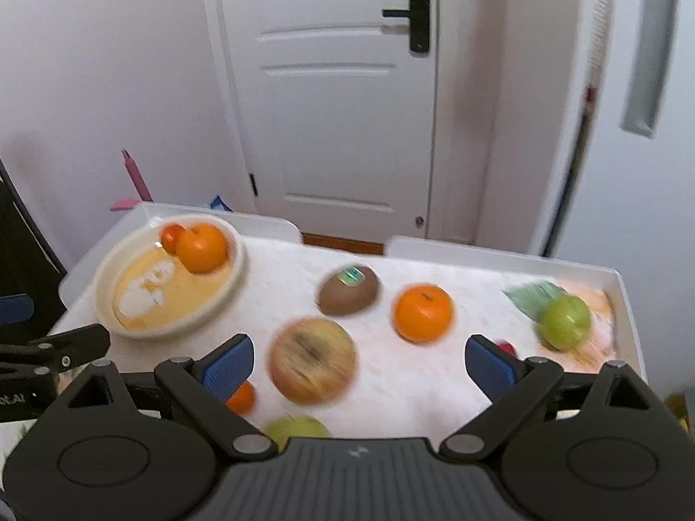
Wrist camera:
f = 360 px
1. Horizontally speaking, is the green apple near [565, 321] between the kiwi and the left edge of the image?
no
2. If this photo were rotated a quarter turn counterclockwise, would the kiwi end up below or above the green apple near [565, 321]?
below
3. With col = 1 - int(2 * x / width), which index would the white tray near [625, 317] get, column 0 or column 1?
column 0
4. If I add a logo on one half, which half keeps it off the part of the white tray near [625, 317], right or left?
left
